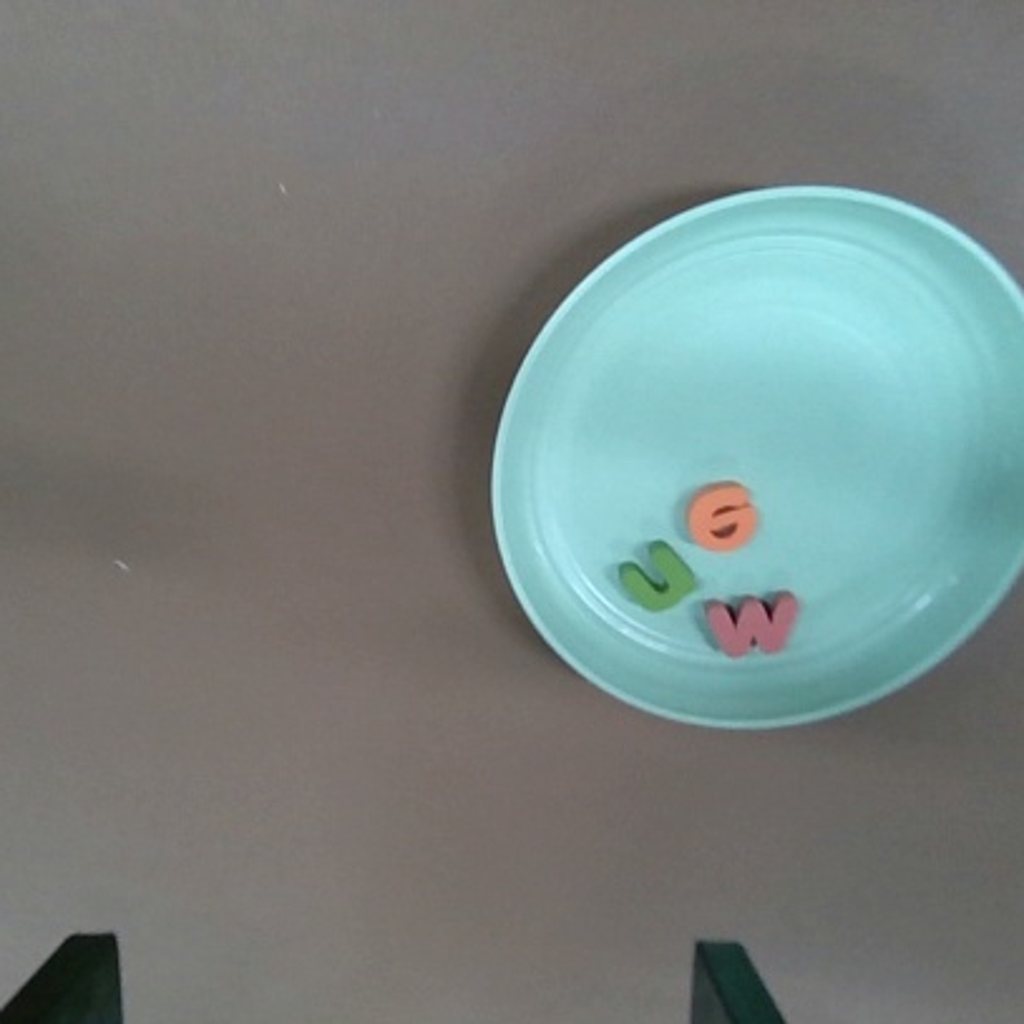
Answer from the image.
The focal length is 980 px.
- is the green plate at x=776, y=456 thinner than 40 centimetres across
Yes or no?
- yes
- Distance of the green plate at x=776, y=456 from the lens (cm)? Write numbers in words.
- thirty-six centimetres
